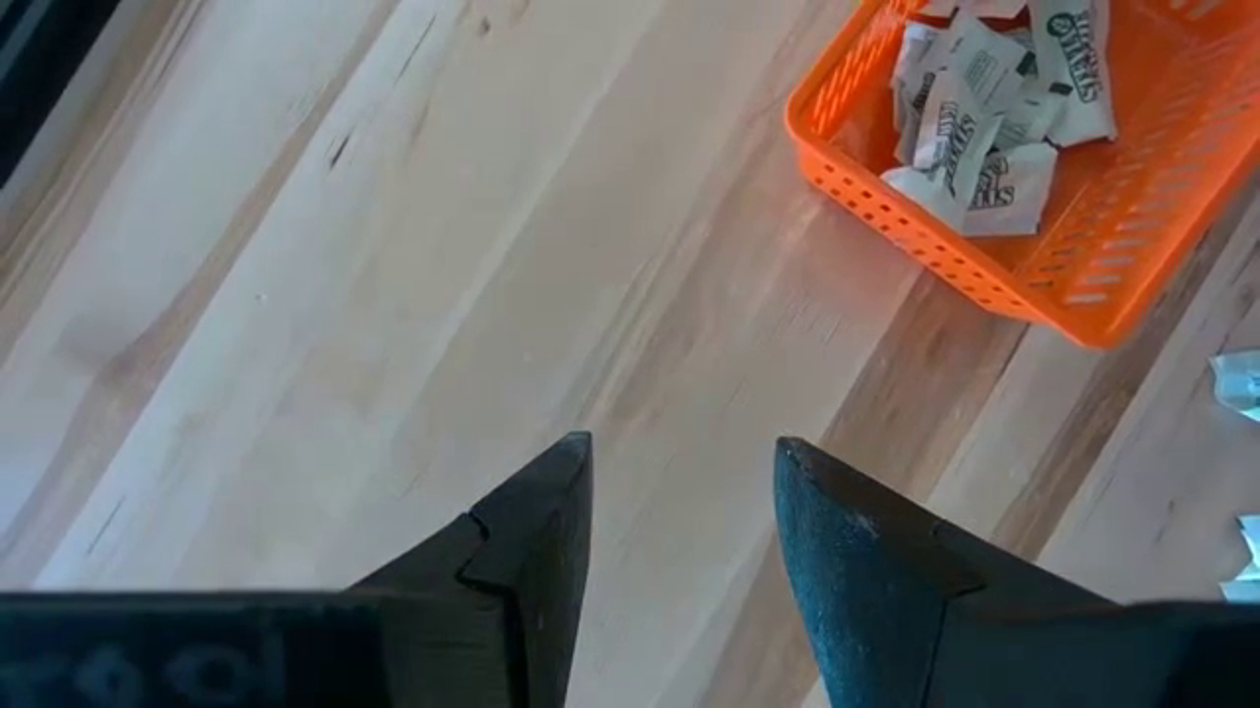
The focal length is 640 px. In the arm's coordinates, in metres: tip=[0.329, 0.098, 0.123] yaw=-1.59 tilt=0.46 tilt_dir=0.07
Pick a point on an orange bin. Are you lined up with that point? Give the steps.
Orange bin: at (1073, 278)
Going straight down, the gripper lands at: (679, 451)
Gap right in the image ≈ 0.128 m
Gap up in the image ≈ 0.055 m
Image right, in the arm's axes = (cos(yaw), sin(yaw)) = (cos(-1.59), sin(-1.59)) = (-0.019, -1.000)
Image up, in the arm's axes = (-sin(yaw), cos(yaw)) = (1.000, -0.019)
Move = gap right × image right + gap up × image up = 0.128 × (-0.019, -1.000) + 0.055 × (1.000, -0.019) = (0.053, -0.129) m
New position = tip + move = (0.329, 0.098) + (0.053, -0.129) = (0.382, -0.031) m
Length of the move = √(0.053² + (-0.129)²) = 0.139 m
Lined up (within 0.02 m)? 0.139 ≥ 0.02, so no
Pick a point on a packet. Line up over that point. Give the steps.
Packet: at (1016, 174)
Going straight down, the gripper lands at: (679, 451)
Gap right in the image ≈ 0.119 m
Gap up in the image ≈ 0.095 m
Image right, in the arm's axes = (cos(yaw), sin(yaw)) = (cos(-1.59), sin(-1.59)) = (-0.019, -1.000)
Image up, in the arm's axes = (-sin(yaw), cos(yaw)) = (1.000, -0.019)
Move = gap right × image right + gap up × image up = 0.119 × (-0.019, -1.000) + 0.095 × (1.000, -0.019) = (0.093, -0.121) m
New position = tip + move = (0.329, 0.098) + (0.093, -0.121) = (0.422, -0.023) m
Length of the move = √(0.093² + (-0.121)²) = 0.153 m
Lined up already (within 0.02 m)? 0.153 ≥ 0.02, so no
